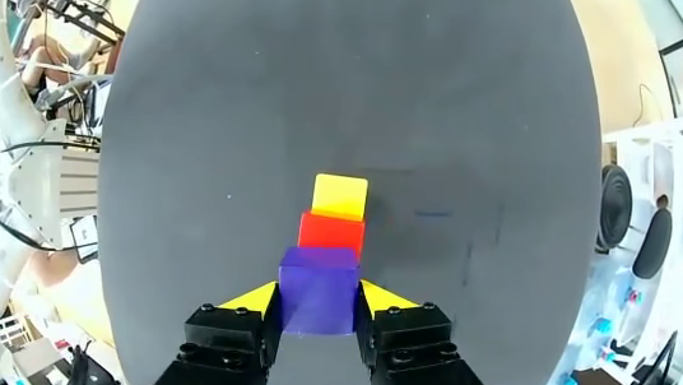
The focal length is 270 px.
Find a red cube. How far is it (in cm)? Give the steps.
Pixel: (321, 231)
Edges: (300, 229), (362, 239)
Apparent size = sqrt((362 - 300)**2 + (239 - 229)**2) = 63 px
Real size ~ 3.1 cm
Distance = focal length * real size / apparent size = 270 * 3.1 / 63 = 13.3 cm
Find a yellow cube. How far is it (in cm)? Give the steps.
Pixel: (340, 195)
Edges: (314, 193), (366, 200)
Apparent size = sqrt((366 - 314)**2 + (200 - 193)**2) = 52 px
Real size ~ 3.0 cm
Distance = focal length * real size / apparent size = 270 * 3.0 / 52 = 15.6 cm
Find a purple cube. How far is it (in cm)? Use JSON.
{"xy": [317, 278], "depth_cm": 9.1}
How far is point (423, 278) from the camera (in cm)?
23.6
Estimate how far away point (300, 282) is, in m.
0.092
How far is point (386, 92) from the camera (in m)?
0.238
